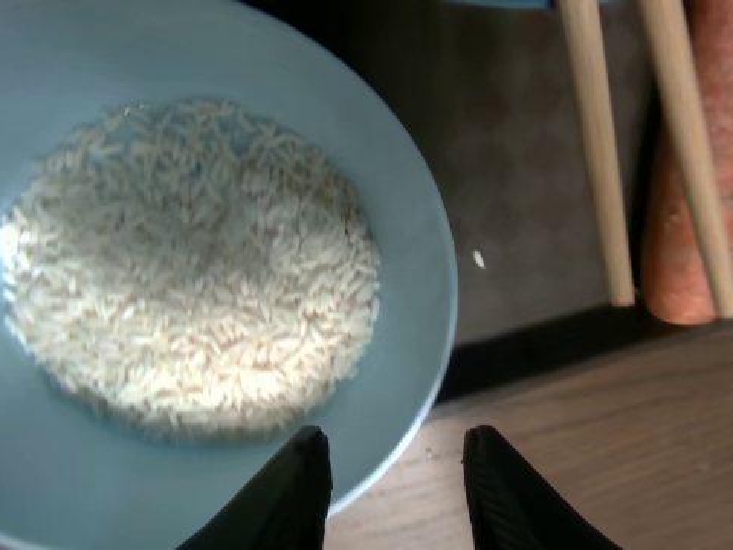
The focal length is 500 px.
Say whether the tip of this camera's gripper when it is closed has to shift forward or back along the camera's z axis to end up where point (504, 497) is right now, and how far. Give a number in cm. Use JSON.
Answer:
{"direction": "back", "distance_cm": 3.1}

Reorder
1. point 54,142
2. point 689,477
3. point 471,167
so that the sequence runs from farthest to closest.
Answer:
point 689,477 → point 471,167 → point 54,142

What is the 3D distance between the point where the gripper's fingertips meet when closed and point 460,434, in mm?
93

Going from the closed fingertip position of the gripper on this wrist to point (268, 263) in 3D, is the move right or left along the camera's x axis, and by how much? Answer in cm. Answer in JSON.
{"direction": "left", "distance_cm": 3.0}

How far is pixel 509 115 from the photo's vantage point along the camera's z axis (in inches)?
5.77

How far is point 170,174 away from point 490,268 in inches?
3.89

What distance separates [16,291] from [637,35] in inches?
7.45

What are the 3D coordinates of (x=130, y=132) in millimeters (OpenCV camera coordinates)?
(-61, -37, 131)

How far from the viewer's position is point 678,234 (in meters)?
0.144

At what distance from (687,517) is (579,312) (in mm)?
127

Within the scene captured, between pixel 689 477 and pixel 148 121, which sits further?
pixel 689 477

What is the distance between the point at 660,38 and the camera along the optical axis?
87 mm

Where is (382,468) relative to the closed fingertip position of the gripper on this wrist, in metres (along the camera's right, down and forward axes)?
(0.000, 0.012, 0.022)

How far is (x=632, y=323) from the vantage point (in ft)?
0.547

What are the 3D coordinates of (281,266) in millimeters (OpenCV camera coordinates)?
(-23, -2, 137)

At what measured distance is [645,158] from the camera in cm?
15.8

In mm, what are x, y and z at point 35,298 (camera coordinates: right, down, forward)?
(-85, 6, 131)

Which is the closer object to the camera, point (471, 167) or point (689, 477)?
point (471, 167)

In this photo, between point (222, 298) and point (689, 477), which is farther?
point (689, 477)

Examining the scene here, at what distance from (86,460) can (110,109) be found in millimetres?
89

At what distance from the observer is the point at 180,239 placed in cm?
13.4

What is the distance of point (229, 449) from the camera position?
5.56 inches

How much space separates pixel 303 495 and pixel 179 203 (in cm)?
8.6

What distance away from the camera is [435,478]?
18.3 centimetres

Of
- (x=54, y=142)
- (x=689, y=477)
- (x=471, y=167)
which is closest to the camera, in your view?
(x=54, y=142)

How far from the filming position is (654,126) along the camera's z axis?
0.155m

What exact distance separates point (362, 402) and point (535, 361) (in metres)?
0.064
